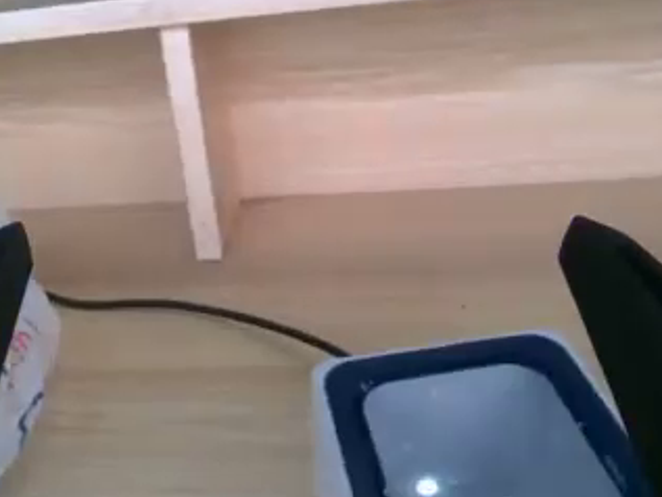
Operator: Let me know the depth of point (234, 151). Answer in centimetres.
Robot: 55.1 centimetres.
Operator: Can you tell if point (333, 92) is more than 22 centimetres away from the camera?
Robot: Yes.
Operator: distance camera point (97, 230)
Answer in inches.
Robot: 20.9 inches.
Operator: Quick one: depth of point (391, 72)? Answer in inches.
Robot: 20.5 inches.
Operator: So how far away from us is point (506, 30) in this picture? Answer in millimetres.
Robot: 505 millimetres.
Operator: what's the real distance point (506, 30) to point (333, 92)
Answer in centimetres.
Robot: 12.9 centimetres.
